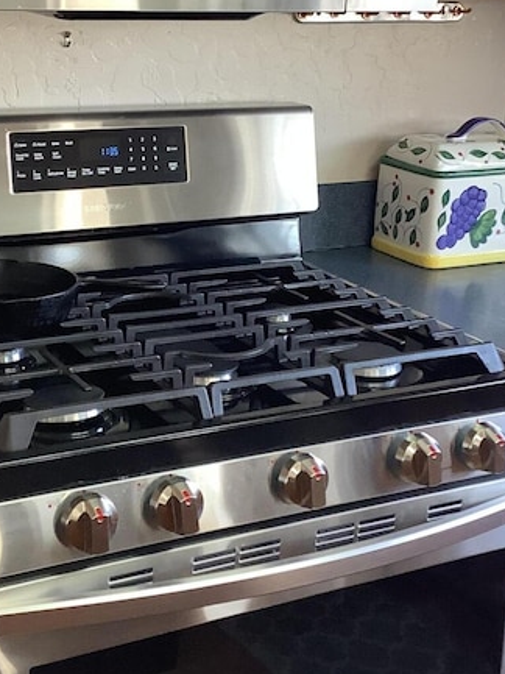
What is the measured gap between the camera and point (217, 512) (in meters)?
1.23

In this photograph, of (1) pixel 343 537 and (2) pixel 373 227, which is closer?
(1) pixel 343 537

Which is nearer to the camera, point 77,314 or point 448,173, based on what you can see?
point 77,314

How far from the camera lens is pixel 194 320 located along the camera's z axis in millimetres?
1485

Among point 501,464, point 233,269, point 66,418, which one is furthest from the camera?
point 233,269

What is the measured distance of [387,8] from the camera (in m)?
1.48

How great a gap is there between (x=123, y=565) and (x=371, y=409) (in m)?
0.32

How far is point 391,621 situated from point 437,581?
0.25 feet

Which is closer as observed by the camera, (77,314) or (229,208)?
(77,314)

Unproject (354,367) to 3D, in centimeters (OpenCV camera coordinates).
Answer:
(11, 3, 133)

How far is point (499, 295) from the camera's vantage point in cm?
179

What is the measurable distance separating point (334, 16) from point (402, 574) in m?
0.93

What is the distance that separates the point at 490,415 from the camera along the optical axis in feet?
4.64

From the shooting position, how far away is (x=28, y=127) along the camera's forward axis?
5.26 feet

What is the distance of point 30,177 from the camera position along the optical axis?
1.61 metres

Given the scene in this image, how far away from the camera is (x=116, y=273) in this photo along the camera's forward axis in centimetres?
170

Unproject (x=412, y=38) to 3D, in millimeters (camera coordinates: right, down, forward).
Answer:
(275, -513, 1997)

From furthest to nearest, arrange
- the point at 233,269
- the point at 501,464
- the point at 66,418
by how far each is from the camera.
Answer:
the point at 233,269, the point at 501,464, the point at 66,418

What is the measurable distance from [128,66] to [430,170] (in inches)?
20.1

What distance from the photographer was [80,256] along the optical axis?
1.67 m

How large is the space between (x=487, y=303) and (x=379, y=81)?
1.55ft

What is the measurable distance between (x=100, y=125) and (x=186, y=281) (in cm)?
26

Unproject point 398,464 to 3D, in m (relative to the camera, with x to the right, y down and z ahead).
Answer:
(0.16, 0.14, 1.33)
